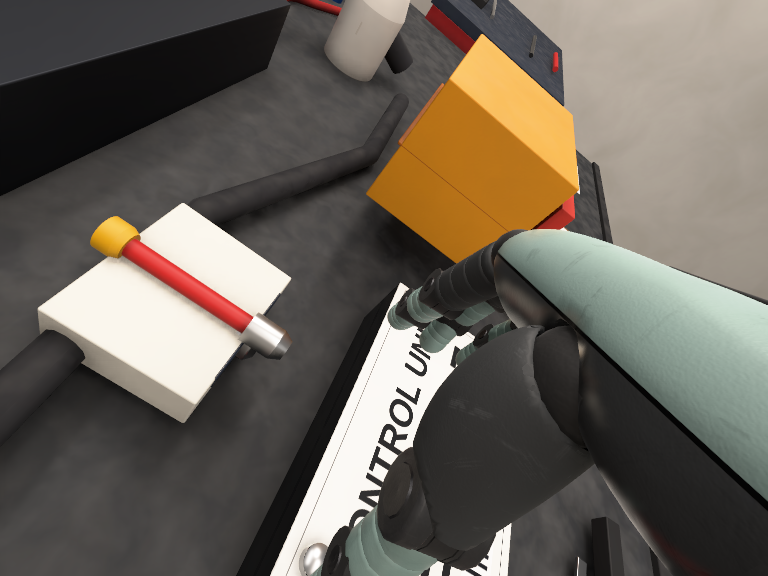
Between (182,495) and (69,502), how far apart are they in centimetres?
7.7

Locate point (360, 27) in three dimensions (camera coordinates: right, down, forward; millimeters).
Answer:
(-48, -528, 832)

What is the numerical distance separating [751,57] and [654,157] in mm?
652

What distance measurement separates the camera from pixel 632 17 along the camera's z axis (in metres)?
2.302

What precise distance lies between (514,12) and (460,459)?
246.5cm

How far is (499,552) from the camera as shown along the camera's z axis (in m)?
0.369

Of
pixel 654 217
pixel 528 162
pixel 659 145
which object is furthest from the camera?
pixel 654 217

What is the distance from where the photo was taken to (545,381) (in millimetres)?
72

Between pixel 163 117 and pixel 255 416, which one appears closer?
pixel 255 416

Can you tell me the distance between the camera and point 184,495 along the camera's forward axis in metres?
0.343

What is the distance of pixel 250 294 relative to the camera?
1.284 ft

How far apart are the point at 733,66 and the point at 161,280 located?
3.158 metres

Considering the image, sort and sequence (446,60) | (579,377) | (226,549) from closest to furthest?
(579,377) < (226,549) < (446,60)

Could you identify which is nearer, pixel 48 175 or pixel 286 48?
pixel 48 175

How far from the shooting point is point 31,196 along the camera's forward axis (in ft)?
1.332

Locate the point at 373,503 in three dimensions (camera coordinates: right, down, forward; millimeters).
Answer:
(-8, 174, 331)

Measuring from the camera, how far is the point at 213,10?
0.536 metres

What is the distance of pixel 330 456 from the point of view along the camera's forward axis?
333 mm

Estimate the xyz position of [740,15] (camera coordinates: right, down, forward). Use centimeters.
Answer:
(188.2, -143.8, 216.6)

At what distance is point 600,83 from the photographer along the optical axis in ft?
8.342

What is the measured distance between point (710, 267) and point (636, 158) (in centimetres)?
107.5

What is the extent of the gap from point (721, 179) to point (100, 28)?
11.111 feet

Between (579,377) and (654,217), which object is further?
(654,217)
